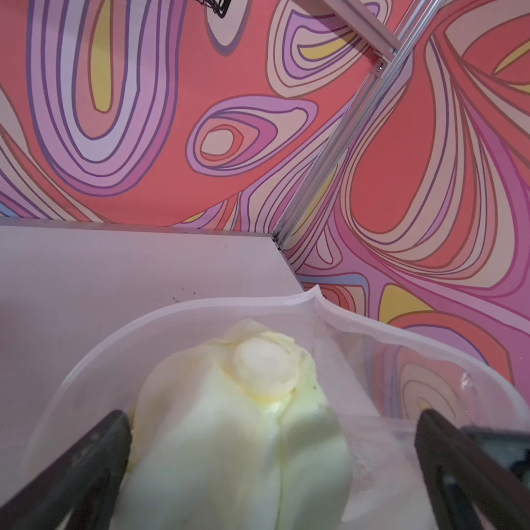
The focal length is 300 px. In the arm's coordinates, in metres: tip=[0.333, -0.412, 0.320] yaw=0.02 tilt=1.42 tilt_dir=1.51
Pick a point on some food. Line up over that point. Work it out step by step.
Food: at (242, 460)
Spot straight below the gripper: (270, 431)
Gap right in the picture ≈ -0.007 m
Gap up in the picture ≈ -0.008 m
Picture right, in the arm's axes = (cos(yaw), sin(yaw)) = (cos(0.02), sin(0.02)) = (1.000, 0.020)
Picture up, in the arm's axes = (-sin(yaw), cos(yaw)) = (-0.020, 1.000)
Move = gap right * picture right + gap up * picture up = -0.007 * (1.000, 0.020) + (-0.008) * (-0.020, 1.000) = (-0.007, -0.008) m
Goal = tip + move = (0.333, -0.412) + (-0.007, -0.008) = (0.326, -0.420) m
Length of the move = sqrt((-0.007)^2 + (-0.008)^2) = 0.011 m
Lined up to begin with (within 0.02 m)? 0.011 < 0.02, so yes
